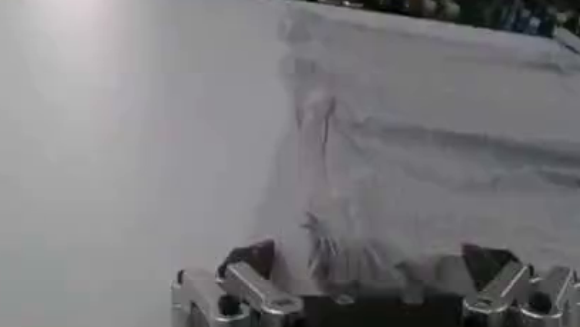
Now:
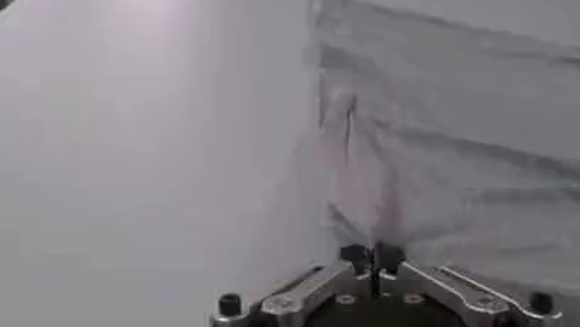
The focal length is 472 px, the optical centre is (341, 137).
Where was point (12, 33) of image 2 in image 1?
out of view
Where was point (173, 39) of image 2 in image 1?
[31, 212]
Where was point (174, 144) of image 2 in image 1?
out of view
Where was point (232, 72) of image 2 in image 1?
[129, 268]
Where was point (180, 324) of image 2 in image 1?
out of view
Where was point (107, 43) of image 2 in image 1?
out of view
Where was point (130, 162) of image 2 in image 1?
out of view
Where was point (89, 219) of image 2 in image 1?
out of view
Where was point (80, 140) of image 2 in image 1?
out of view
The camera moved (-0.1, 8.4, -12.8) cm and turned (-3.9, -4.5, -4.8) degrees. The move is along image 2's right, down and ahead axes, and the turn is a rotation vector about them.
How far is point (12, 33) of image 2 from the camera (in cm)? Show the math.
In image 1: out of view, so can't triangulate
Estimated depth ≈ 32.4 cm
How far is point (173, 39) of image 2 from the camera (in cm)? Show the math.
In image 1: (31, 212)
Lens distortion: small
With the camera's turn undone = (31, 212) rotated by (3.9, 4.5, 4.8) degrees = (80, 153)
Shift in y = 153 - 39 = 114 px
Pixels from centre = 153 - 137 = 16 px
Depth = (focal length * move down - pixels from centre * move ahead) / shift = (472 * 8.4 - 16 * (-12.8)) / 114 = (3964.8 - (-204.8)) / 114 = 4169.6 / 114 = 36.6 cm
